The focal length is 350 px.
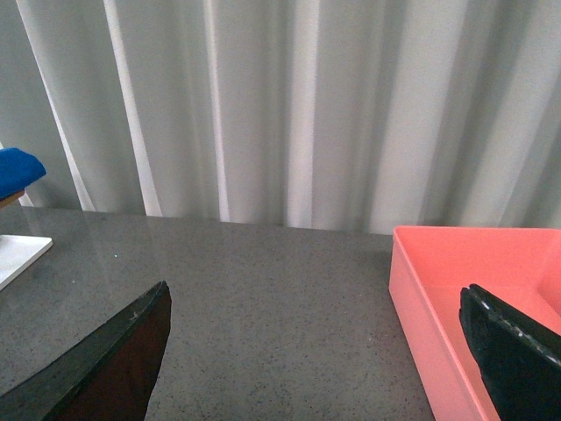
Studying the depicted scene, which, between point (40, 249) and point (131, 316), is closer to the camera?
point (131, 316)

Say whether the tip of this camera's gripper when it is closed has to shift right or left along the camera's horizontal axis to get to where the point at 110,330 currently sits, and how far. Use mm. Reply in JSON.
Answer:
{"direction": "left", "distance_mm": 46}

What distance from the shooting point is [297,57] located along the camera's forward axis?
555 millimetres

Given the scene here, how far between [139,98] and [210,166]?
17.4cm

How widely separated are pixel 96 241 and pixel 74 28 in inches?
14.62

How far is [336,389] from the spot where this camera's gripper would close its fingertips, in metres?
0.345

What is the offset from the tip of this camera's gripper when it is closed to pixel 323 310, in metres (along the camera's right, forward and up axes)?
(0.054, 0.401, -0.116)

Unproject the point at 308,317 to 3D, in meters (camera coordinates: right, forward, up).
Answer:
(0.039, 0.490, -0.143)

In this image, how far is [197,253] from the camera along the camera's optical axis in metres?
0.625

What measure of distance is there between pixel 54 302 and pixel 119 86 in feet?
1.246

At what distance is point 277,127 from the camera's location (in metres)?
0.644

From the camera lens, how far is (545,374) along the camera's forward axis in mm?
70

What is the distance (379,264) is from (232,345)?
289 millimetres

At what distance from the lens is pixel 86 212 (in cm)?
75.3

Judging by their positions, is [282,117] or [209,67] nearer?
[209,67]

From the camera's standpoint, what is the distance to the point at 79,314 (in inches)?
19.36

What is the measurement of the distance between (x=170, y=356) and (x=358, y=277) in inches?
12.01

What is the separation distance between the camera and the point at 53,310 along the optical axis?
499 millimetres

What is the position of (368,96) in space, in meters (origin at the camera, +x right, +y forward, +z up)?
(0.149, 0.585, 0.200)

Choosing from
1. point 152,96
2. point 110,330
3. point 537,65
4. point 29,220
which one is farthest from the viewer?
point 29,220

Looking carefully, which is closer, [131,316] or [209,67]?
[131,316]

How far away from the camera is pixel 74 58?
0.601 m

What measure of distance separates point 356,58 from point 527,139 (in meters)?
0.302

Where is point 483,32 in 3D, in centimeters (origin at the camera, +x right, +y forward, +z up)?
(30.3, 51.4, 27.3)

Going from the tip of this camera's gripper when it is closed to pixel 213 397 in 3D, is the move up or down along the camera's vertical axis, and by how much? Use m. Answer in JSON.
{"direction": "down", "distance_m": 0.180}

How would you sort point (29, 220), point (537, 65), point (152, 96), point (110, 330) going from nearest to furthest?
point (110, 330) → point (537, 65) → point (152, 96) → point (29, 220)

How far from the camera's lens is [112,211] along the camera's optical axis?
0.762m
